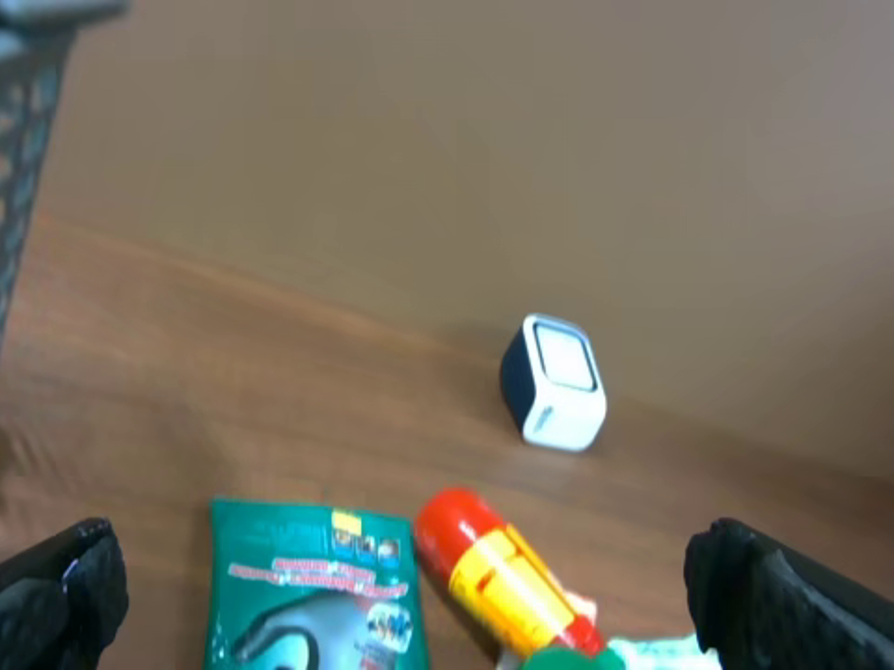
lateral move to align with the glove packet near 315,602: 5.9 centimeters left
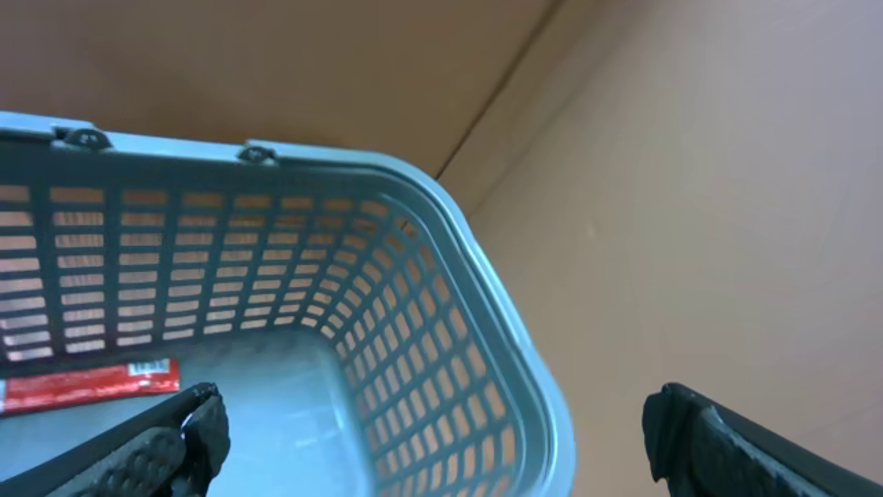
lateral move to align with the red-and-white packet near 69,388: 32.0 centimeters left
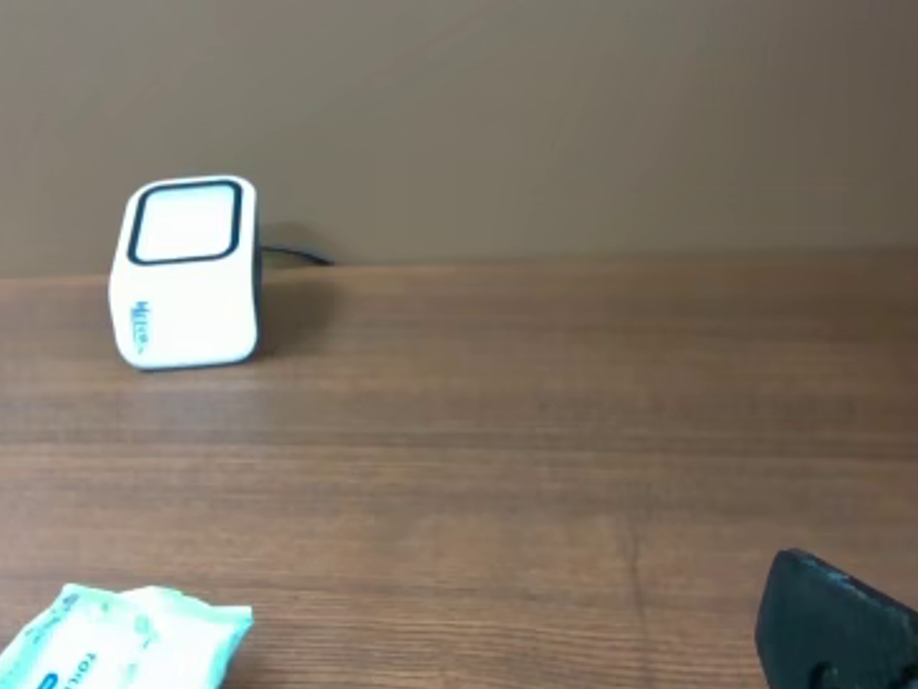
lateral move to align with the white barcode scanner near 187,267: 11.5 centimeters left
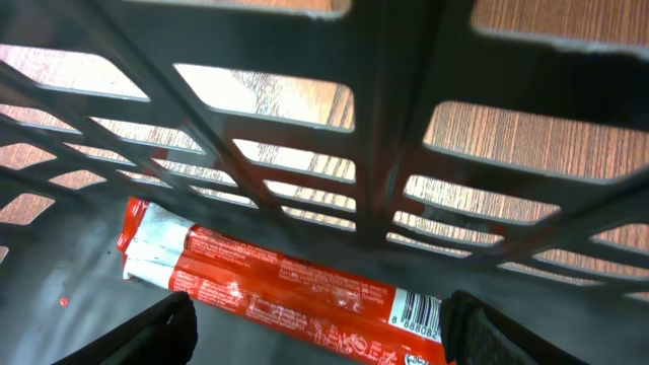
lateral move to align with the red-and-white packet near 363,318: 1.4 centimeters right
